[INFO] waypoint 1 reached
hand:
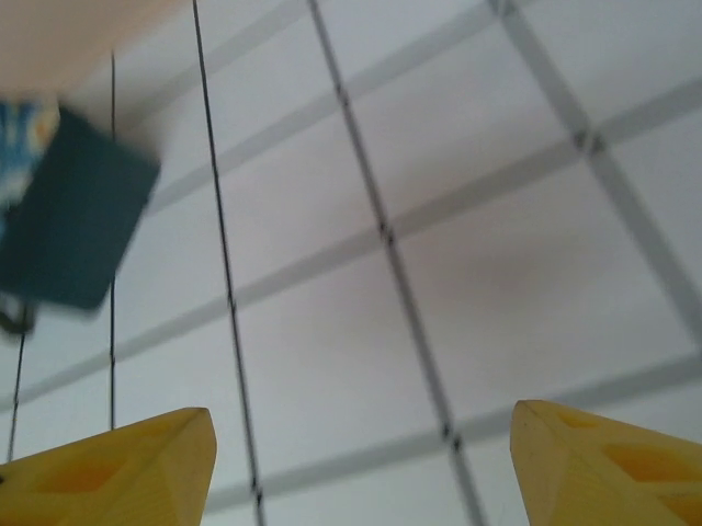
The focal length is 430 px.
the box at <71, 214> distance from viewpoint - 27 centimeters
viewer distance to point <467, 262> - 20 centimeters
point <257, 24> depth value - 32 centimeters
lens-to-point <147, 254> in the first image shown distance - 30 centimeters
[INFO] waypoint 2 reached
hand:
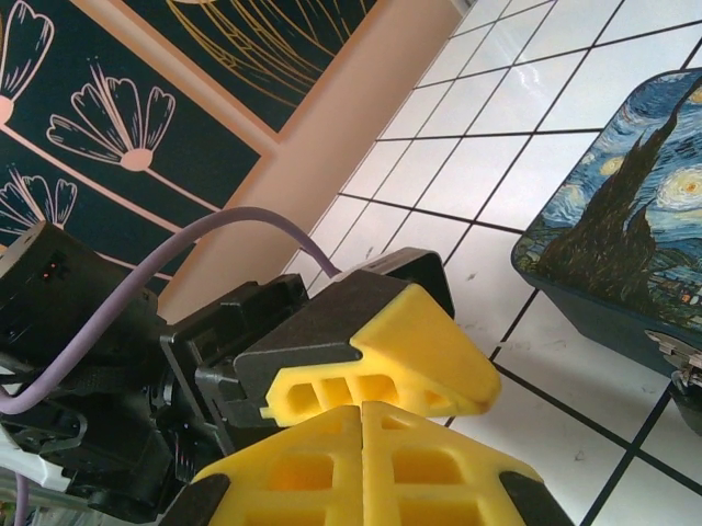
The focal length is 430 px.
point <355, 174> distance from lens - 65 centimeters
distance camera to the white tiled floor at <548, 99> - 41 centimeters
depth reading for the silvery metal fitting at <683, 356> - 16 centimeters
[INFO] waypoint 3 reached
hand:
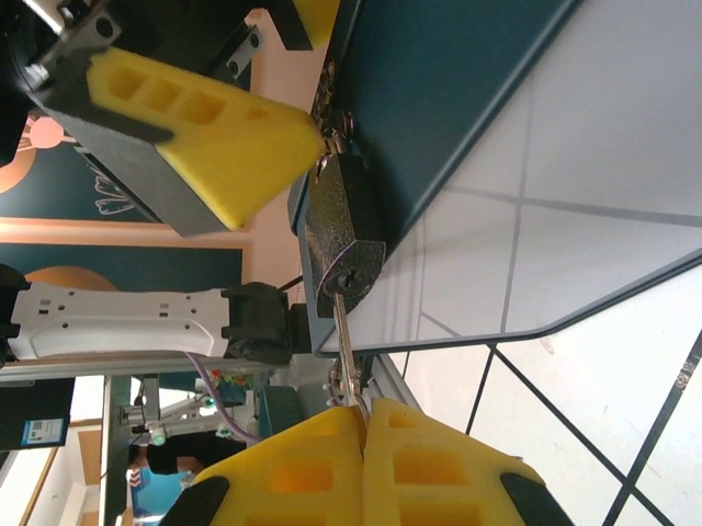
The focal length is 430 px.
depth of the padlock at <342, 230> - 10 centimeters
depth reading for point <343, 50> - 11 centimeters
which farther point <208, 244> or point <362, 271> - point <208, 244>
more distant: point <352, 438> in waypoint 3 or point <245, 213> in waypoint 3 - point <245, 213> in waypoint 3
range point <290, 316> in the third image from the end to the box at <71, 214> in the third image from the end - 16 centimeters
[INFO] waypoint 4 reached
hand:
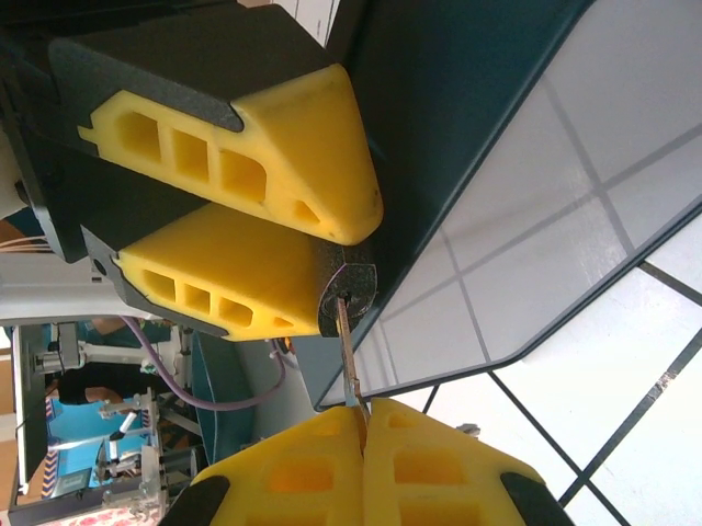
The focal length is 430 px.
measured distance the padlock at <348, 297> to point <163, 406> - 390 centimeters
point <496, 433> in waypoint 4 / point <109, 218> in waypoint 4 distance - 23 centimeters
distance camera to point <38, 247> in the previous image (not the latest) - 68 centimeters
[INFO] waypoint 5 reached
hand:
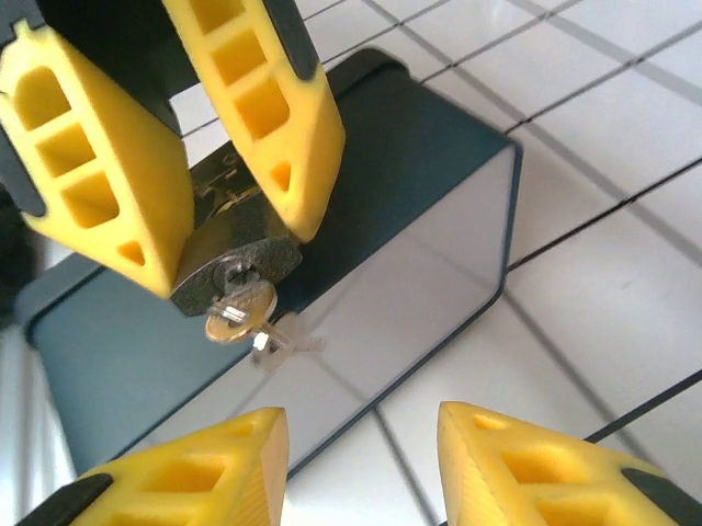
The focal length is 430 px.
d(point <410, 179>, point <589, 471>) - 10 centimeters
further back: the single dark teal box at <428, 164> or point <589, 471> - the single dark teal box at <428, 164>
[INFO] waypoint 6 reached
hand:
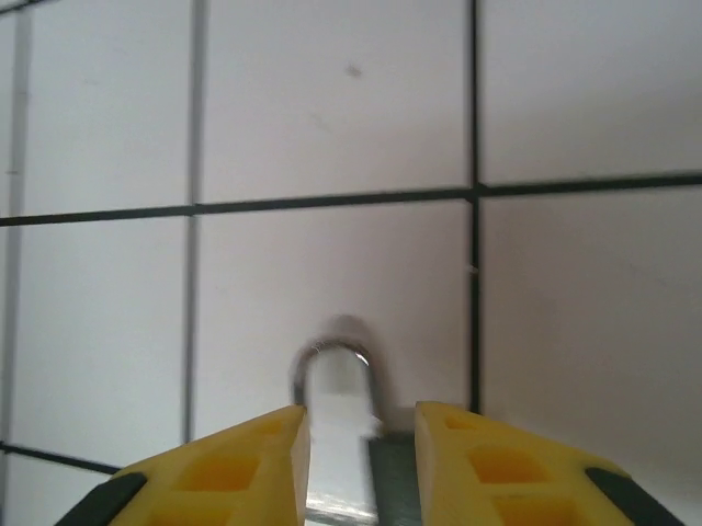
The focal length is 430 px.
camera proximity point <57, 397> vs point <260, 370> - point <260, 370>
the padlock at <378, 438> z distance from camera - 13 centimeters
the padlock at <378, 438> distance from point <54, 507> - 15 centimeters
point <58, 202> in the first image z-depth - 26 centimeters
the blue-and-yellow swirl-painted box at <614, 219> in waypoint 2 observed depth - 19 centimeters
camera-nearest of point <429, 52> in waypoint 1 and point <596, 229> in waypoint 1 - point <596, 229> in waypoint 1
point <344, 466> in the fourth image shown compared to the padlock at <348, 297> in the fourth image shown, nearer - point <344, 466> in the fourth image shown
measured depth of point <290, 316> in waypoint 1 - 23 centimeters
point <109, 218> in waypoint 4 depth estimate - 13 centimeters
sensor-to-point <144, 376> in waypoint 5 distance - 14 centimeters
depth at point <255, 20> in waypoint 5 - 9 centimeters
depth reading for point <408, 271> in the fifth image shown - 16 centimeters
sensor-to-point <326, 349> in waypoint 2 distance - 11 centimeters
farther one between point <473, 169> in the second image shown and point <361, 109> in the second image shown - point <361, 109> in the second image shown
